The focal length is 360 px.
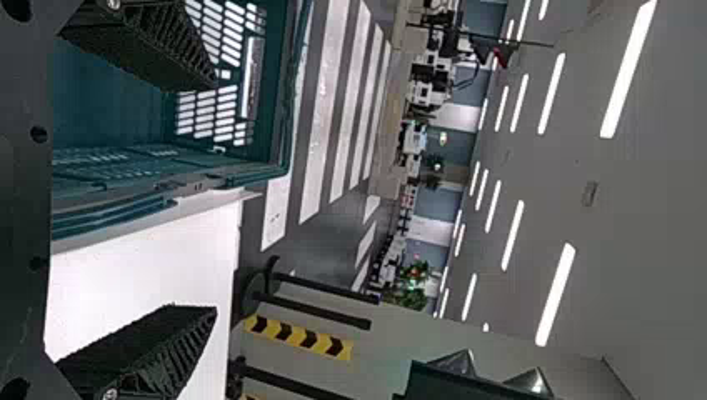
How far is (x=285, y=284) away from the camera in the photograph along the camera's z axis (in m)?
3.29

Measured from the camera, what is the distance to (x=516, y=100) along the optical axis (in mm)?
8364

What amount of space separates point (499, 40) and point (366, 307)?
482.3 cm

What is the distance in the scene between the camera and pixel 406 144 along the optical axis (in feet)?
29.95

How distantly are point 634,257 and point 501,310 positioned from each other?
136.84 inches

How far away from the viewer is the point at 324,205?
4.02 meters

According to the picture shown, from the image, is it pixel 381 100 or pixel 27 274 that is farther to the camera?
pixel 381 100

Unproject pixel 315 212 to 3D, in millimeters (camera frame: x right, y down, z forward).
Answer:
(-395, 149, 3800)

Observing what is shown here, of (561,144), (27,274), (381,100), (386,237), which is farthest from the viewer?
(386,237)

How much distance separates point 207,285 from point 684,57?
3622 millimetres

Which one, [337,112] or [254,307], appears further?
[337,112]

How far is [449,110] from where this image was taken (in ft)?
43.67

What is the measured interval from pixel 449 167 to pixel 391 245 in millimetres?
3846

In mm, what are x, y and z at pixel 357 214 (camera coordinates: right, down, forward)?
(69, 276, 6295)

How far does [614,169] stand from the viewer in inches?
130.87

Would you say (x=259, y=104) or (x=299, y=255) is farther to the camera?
(x=299, y=255)

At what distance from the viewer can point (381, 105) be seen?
6193 millimetres

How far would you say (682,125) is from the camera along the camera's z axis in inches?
99.62

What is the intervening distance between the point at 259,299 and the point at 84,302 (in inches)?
89.91

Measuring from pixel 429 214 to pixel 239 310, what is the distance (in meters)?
12.11

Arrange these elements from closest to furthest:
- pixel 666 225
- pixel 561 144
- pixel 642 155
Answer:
pixel 666 225 → pixel 642 155 → pixel 561 144

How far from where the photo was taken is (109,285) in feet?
1.34

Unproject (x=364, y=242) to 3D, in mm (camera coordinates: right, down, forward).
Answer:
(228, 947, 7754)
